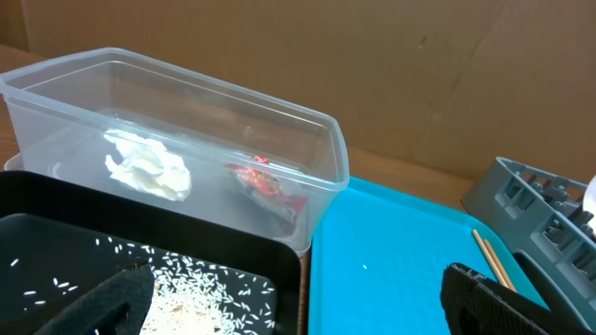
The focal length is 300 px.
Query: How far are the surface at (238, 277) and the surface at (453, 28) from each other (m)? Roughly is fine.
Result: 0.53 m.
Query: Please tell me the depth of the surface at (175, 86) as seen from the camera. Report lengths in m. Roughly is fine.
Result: 0.41 m.
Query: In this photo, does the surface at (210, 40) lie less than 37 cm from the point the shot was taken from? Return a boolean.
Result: False
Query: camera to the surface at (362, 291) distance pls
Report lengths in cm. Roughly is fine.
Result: 31 cm.
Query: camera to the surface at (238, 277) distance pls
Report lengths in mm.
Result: 280 mm.
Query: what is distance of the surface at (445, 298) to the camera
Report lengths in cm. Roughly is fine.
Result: 9 cm.
